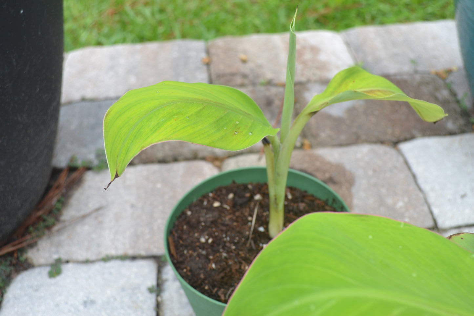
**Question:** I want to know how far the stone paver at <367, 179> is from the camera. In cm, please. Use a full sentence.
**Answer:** Measured from the camera, the stone paver at <367, 179> is 62.4cm away.

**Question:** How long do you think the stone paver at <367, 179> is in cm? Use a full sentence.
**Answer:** In the real world, the longest dimension of the stone paver at <367, 179> is about 23.6cm.

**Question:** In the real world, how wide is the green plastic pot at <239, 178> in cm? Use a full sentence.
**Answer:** The real-world width of the green plastic pot at <239, 178> is close to 15.0cm.

